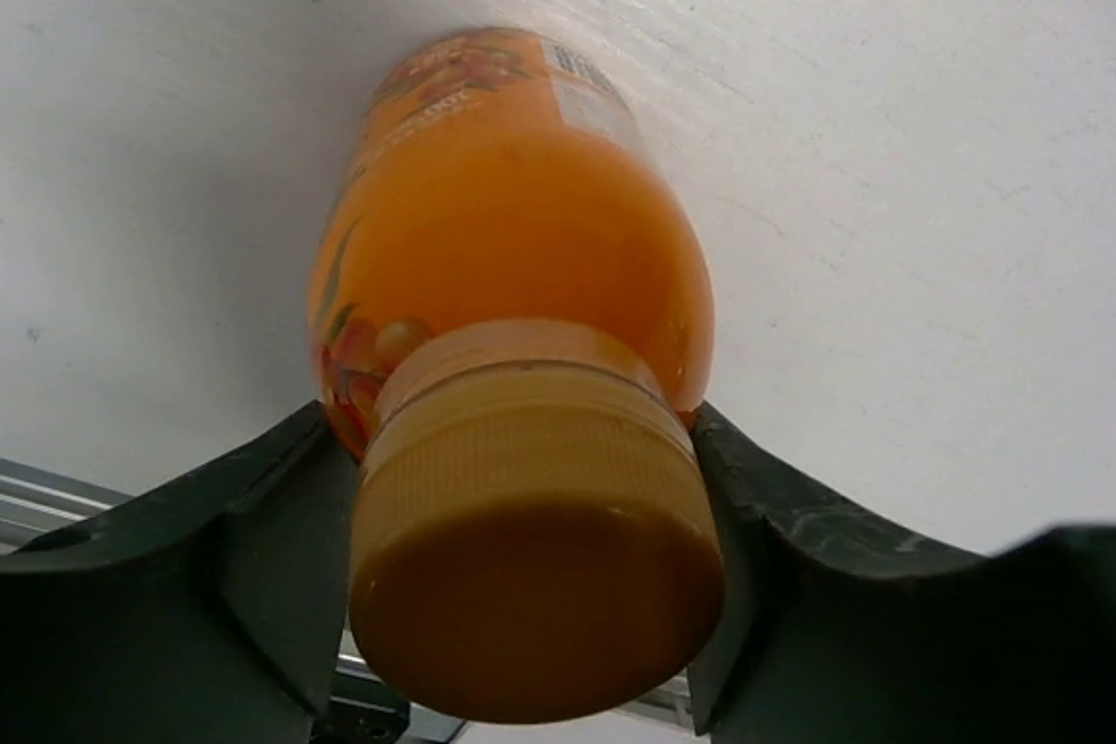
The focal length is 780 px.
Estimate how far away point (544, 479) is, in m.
0.077
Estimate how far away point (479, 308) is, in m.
0.101
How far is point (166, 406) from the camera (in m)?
0.203
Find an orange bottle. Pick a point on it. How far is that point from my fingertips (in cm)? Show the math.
Where the fingertips would meet: at (516, 401), depth: about 14.9 cm
Orange bottle: at (512, 296), depth: about 10.1 cm
Forward = object depth - fingertip depth = 10.1 - 14.9 = -4.8 cm
Right of the fingertips: about 0.1 cm
Down from the fingertips: about -1.9 cm
Distance = sqrt(forward^2 + right^2 + down^2) = sqrt((-4.8)^2 + 0.1^2 + (-1.9)^2) = 5.2 cm
